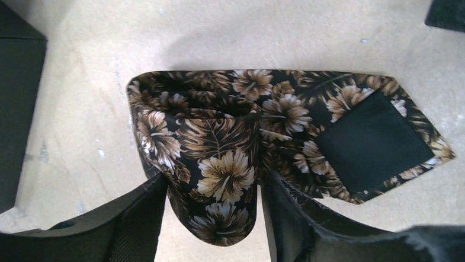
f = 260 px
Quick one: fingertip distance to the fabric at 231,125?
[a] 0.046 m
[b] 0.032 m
a
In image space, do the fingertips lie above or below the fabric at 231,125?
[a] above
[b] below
b
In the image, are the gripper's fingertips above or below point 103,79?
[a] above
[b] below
b
